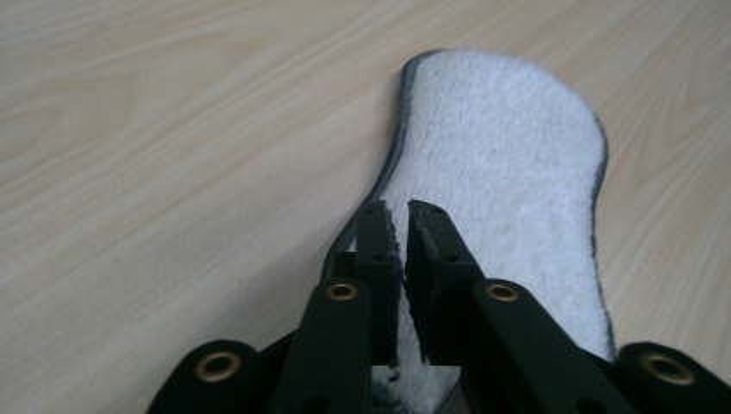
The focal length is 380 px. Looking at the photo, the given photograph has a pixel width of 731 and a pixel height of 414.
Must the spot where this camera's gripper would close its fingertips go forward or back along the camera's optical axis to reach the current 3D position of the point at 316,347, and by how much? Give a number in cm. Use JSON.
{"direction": "back", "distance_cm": 5.8}

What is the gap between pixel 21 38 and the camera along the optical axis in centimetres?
15.5

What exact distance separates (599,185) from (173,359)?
6.97 inches

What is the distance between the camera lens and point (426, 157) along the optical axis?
14.4cm

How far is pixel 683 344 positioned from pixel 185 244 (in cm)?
19.1

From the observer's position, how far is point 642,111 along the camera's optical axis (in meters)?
0.206

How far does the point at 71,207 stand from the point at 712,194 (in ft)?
0.923

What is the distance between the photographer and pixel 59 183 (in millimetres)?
130

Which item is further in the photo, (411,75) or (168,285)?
(411,75)

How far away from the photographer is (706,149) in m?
0.201

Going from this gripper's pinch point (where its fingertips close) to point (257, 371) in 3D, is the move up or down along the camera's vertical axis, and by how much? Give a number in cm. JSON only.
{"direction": "down", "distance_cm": 1.7}

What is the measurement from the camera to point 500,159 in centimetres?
14.8

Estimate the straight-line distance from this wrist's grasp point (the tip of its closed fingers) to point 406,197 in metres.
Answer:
0.022

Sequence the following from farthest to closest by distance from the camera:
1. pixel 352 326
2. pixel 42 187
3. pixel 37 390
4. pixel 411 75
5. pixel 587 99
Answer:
pixel 587 99 > pixel 411 75 > pixel 42 187 > pixel 37 390 > pixel 352 326

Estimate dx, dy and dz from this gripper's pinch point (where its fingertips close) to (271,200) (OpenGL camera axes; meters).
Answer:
(-0.045, 0.010, -0.028)

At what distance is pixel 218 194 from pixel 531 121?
0.134 m

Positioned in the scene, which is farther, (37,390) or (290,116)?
(290,116)

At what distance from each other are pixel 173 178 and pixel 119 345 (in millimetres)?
59

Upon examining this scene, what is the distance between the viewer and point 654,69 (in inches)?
8.93

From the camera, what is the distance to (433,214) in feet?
0.317

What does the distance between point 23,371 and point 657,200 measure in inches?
9.89

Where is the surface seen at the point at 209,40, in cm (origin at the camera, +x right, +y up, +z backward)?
(-7.3, 7.7, -17.3)

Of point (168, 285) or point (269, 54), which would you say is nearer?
point (168, 285)

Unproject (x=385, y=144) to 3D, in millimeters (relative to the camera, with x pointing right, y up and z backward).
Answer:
(9, 28, -164)

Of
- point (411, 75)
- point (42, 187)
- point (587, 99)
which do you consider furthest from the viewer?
point (587, 99)

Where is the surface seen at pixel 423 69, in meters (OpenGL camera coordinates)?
(0.027, 0.064, -0.174)

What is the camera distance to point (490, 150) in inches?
5.91
